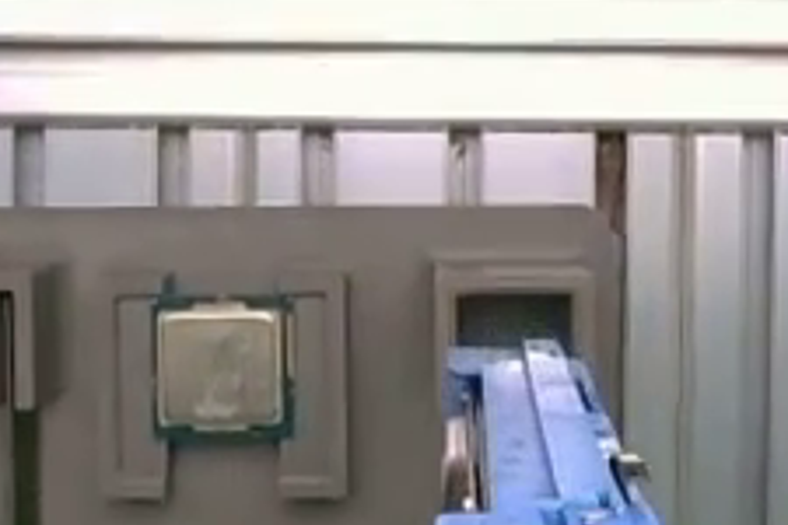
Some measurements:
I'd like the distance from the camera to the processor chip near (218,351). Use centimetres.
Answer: Close to 35.9 centimetres.
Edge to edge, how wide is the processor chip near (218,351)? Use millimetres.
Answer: It measures about 34 millimetres.
